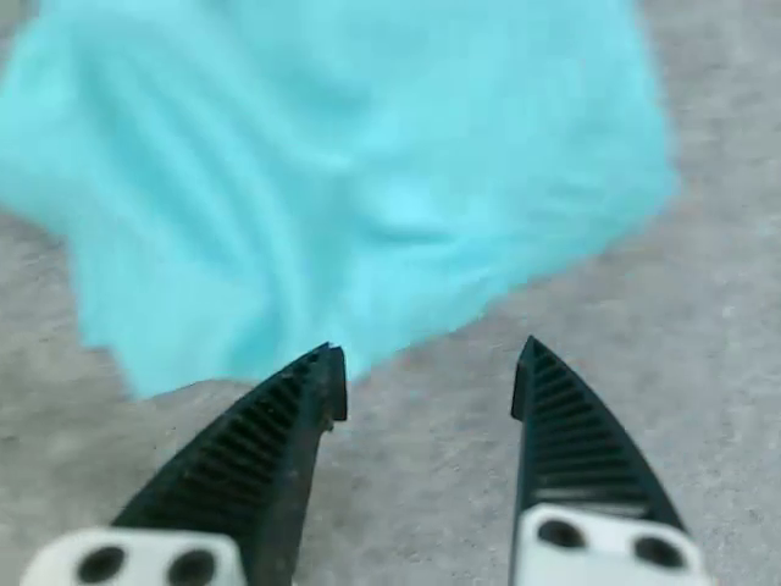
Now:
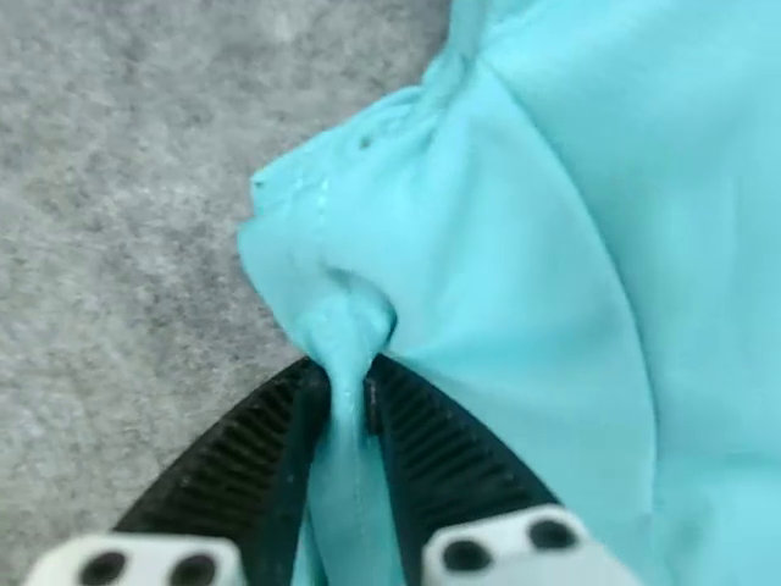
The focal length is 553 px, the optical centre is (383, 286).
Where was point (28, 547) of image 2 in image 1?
out of view
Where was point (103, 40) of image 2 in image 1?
out of view
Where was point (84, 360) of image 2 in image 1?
out of view
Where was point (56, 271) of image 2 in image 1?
out of view
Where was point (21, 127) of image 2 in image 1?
out of view
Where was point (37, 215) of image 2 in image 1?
out of view
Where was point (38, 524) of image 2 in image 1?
out of view
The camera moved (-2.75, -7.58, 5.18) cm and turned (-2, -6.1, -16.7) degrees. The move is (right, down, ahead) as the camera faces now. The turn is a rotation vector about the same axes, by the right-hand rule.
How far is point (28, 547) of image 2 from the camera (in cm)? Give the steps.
In image 1: out of view, so can't triangulate
Estimated depth: about 14.8 cm
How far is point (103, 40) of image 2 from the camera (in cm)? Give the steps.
In image 1: out of view, so can't triangulate
Estimated depth: about 9.3 cm
